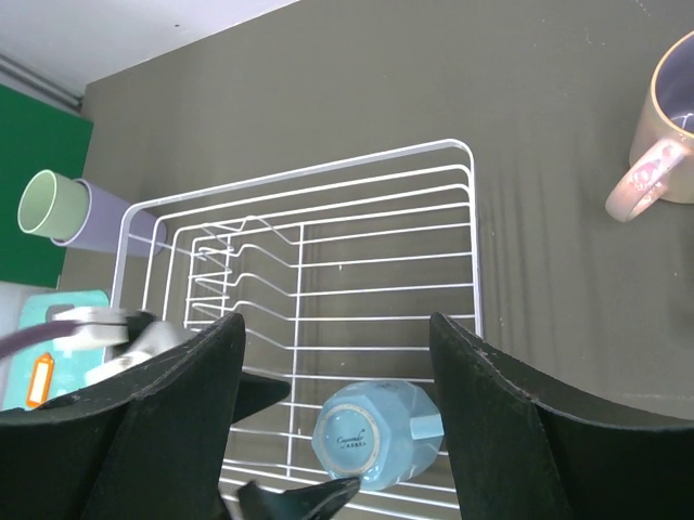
Fill the blank with left or right so the sentence is correct for the camera view: 'The gripper is not to the ___ of the pinkish mug seen at (662, 156).'
right
Going left to right through the image, is the light blue cup seen at (380, 428) the first of the pinkish mug seen at (662, 156) and the light blue cup seen at (380, 428) you would count?
yes
